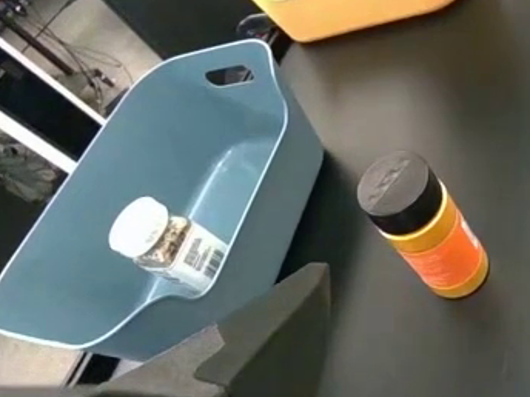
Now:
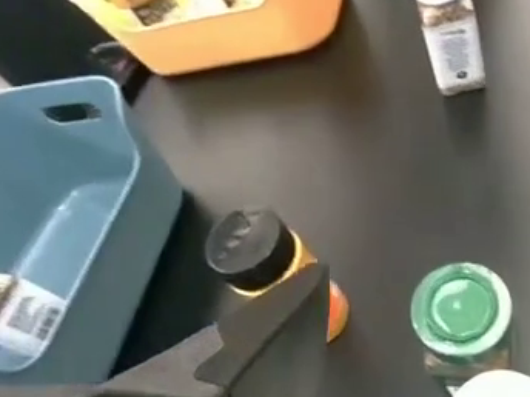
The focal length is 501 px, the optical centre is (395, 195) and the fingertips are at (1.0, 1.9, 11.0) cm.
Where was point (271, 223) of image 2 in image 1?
[420, 169]
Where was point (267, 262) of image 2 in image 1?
[413, 207]
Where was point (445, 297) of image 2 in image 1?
out of view
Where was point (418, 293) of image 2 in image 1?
out of view
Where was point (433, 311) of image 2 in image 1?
out of view
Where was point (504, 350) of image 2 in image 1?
out of view
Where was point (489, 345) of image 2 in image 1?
out of view
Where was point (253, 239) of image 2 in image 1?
[402, 184]
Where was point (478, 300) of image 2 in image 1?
out of view
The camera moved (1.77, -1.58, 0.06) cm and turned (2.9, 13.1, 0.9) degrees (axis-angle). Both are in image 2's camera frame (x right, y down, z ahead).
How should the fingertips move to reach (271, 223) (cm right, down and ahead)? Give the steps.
Same point in image 1: (420, 169)
Lens distortion: small
With the camera's turn undone = (420, 169) rotated by (-2.9, -13.1, -0.9) degrees = (304, 195)
Parallax in x = 304 - 271 = 33 px
Pixels from centre = 304 - 395 = -91 px
Depth = (focal length · move right - pixels from centre · move ahead) / parallax = (501 · 1.77 - (-91) · 0.06) / 33 = (886.77 - (-5.46)) / 33 = 892.23 / 33 = 27.0 cm
Right of the camera = (x - centre x) · depth / focal length = (271 - 395) · 27.0 / 501 = -6.7 cm
Down from the camera = (y - centre y) · depth / focal length = (223 - 195) · 27.0 / 501 = 1.5 cm
Offset = (right, down, depth) - fingertips = (-6.7, 1.5, 27.0) - (1.0, 1.9, 11.0) = (-7.7, -0.4, 16.0) cm
Between the fingers? no
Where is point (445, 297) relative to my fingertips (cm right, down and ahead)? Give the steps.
Same point in image 1: out of view, so can't triangulate
Depth ≈ 22.4 cm
Right of the camera = (x - centre x) · depth / focal length = (445 - 395) · 22.4 / 501 = 2.2 cm
Down from the camera = (y - centre y) · depth / focal length = (297 - 195) · 22.4 / 501 = 4.6 cm
Offset = (right, down, depth) - fingertips = (2.2, 4.6, 22.4) - (1.0, 1.9, 11.0) = (1.2, 2.7, 11.4) cm
Between the fingers? no
